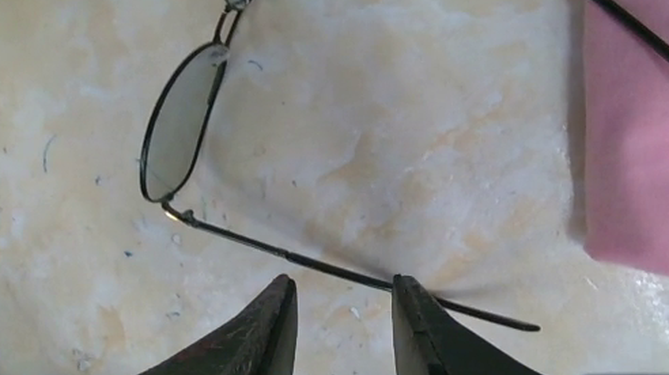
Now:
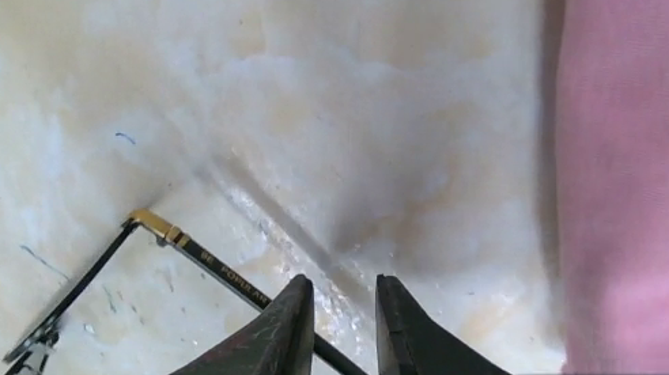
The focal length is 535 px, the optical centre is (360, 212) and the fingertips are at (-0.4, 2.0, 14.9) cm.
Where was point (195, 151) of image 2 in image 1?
[310, 74]
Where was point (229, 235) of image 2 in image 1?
[324, 144]
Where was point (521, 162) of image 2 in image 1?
[556, 85]
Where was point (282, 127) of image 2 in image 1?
[382, 58]
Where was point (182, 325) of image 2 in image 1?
[264, 233]
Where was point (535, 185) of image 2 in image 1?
[566, 102]
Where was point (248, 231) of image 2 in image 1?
[341, 141]
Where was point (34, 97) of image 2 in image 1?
[189, 32]
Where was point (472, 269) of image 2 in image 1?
[513, 173]
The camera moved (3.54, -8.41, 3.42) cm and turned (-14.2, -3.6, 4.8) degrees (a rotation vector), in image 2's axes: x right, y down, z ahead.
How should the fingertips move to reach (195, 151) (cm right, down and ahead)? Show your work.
In image 1: (310, 74)
Lens distortion: small
Corrected for the turn = (310, 74) rotated by (14.2, 3.6, -4.8) degrees = (322, -75)
Shift in y = -75 - 151 = -226 px
Pixels from centre = -75 - 212 = -287 px
Depth = (focal length * move down - pixels from centre * move ahead) / shift = (535 * (-8.41) - (-287) * 3.42) / (-226) = (-4499.35 - (-981.54)) / (-226) = -3517.81 / (-226) = 15.6 cm
Right of the camera = (x - centre x) * depth / focal length = (195 - 360) * 15.6 / 535 = -4.8 cm
Down from the camera = (y - centre y) * depth / focal length = (151 - 212) * 15.6 / 535 = -1.8 cm
Offset = (right, down, depth) - fingertips = (-4.8, -1.8, 15.6) - (-0.4, 2.0, 14.9) = (-4.4, -3.8, 0.7) cm
Between the fingers? no
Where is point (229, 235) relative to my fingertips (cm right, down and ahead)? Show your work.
In image 1: (324, 144)
Lens distortion: small
Corrected for the turn = (324, 144) rotated by (14.2, 3.6, -4.8) degrees = (345, 4)
Shift in y = 4 - 235 = -231 px
Pixels from centre = 4 - 212 = -208 px
Depth = (focal length * move down - pixels from centre * move ahead) / shift = (535 * (-8.41) - (-208) * 3.42) / (-231) = (-4499.35 - (-711.36)) / (-231) = -3787.99 / (-231) = 16.4 cm
Right of the camera = (x - centre x) * depth / focal length = (229 - 360) * 16.4 / 535 = -4.0 cm
Down from the camera = (y - centre y) * depth / focal length = (235 - 212) * 16.4 / 535 = 0.7 cm
Offset = (right, down, depth) - fingertips = (-4.0, 0.7, 16.4) - (-0.4, 2.0, 14.9) = (-3.6, -1.3, 1.5) cm
Between the fingers? no
